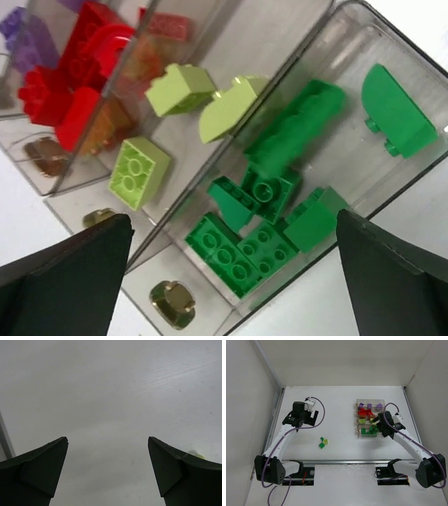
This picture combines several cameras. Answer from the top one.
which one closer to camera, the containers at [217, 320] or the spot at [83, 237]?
Between the spot at [83, 237] and the containers at [217, 320], the nearer to the camera turns out to be the spot at [83, 237].
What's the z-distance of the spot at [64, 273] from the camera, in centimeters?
The depth of the spot at [64, 273] is 9.7 cm.
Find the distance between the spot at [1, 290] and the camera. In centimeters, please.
Measured from the camera, the spot at [1, 290] is 7.5 cm away.
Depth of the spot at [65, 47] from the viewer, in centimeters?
The range from the camera to the spot at [65, 47] is 27.6 cm.
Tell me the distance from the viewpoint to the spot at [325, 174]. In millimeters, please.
Relative to the camera, the spot at [325, 174] sits at a depth of 227 mm.
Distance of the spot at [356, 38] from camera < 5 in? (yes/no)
no
